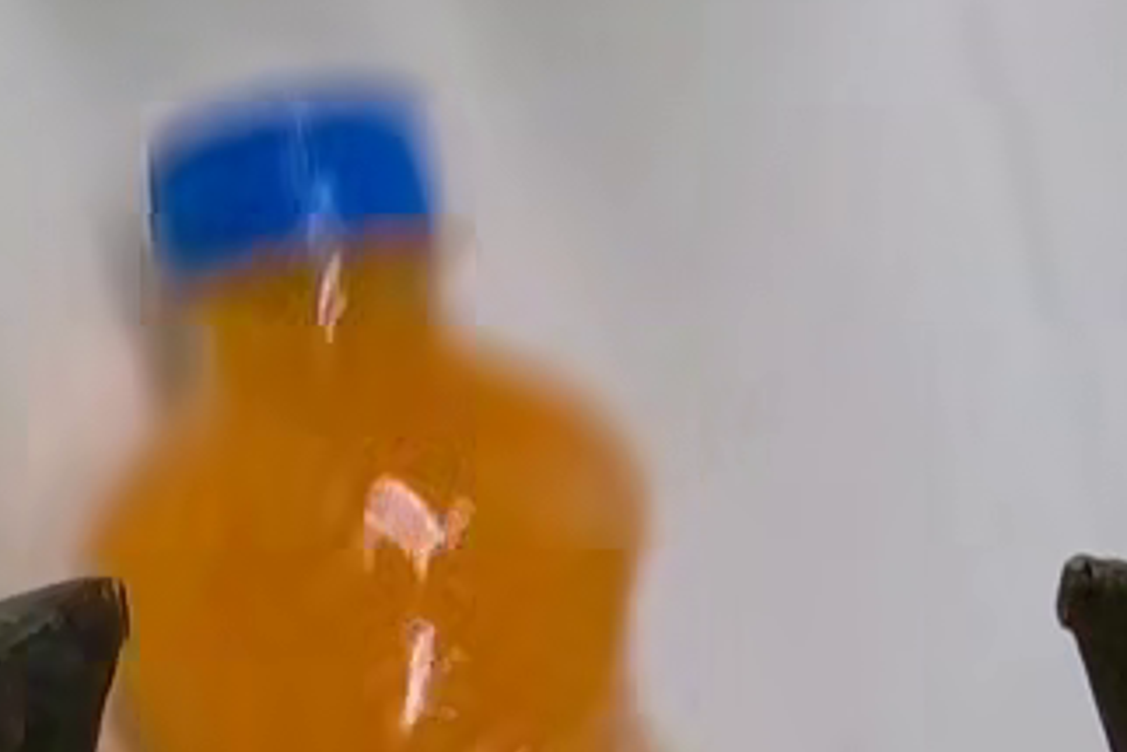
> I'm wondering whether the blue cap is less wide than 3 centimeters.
yes
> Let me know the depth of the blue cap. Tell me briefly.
About 13.7 centimeters.
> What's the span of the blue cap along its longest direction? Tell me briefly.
2.9 centimeters, roughly.
